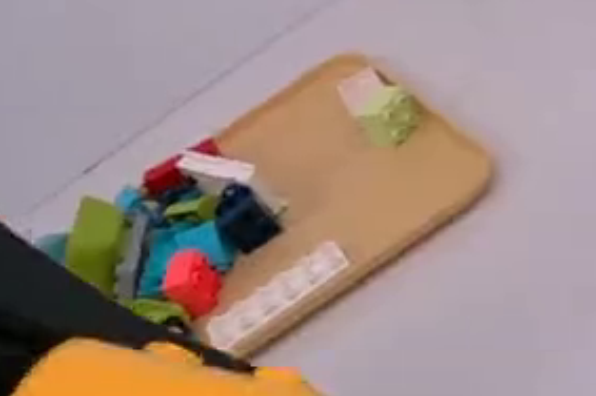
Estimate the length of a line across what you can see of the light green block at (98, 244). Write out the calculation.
True span ≈ 3.8 cm
Edges: (68, 238), (121, 250)
Span in pixels = √((121 − 68)² + (250 − 238)²) = 54 px
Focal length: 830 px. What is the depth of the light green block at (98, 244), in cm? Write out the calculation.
Depth = focal length × true span / span in pixels = 830 × 3.8 / 54 = 58.4 cm
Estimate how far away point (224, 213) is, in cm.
55.8
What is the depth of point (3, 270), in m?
0.126
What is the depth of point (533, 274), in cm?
43.0
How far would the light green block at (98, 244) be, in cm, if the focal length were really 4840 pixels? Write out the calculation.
Depth = focal length × true span / span in pixels = 4840 × 3.8 / 54 = 340.6 cm
